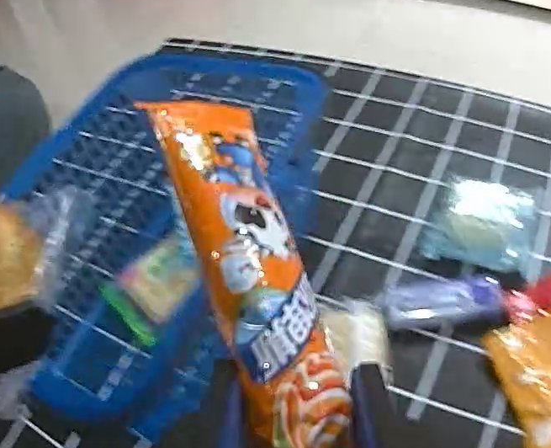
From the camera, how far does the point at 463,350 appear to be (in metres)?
0.33

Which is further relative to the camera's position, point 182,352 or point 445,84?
point 445,84

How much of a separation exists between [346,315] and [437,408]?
0.286 feet

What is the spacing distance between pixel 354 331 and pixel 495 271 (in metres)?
0.12

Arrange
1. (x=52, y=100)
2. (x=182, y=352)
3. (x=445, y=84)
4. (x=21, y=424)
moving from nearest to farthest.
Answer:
(x=182, y=352) < (x=21, y=424) < (x=445, y=84) < (x=52, y=100)

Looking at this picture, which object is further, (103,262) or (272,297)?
(103,262)

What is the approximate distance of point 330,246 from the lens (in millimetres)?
401

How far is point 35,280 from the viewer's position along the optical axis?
0.452 feet

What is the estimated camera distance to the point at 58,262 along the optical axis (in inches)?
5.64

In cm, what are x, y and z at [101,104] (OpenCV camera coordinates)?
(-13.1, -9.1, 36.5)

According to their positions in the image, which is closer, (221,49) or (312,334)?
(312,334)

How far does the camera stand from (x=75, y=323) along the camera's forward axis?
1.277 ft

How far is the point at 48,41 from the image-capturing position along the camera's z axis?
1834 millimetres

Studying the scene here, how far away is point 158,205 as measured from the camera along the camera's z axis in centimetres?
45.4

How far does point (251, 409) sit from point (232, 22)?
1.66 meters

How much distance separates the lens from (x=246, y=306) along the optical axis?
110 mm

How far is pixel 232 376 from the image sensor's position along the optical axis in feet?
0.36

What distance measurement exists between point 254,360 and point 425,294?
252mm

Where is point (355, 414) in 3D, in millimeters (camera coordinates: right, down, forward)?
(16, 39, 100)

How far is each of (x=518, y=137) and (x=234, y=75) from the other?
274 millimetres

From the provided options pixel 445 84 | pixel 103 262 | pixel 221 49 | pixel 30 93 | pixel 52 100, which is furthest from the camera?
pixel 52 100

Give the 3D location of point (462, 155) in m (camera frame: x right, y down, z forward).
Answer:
(0.168, -0.063, 0.443)

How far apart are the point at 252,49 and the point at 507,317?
448 millimetres
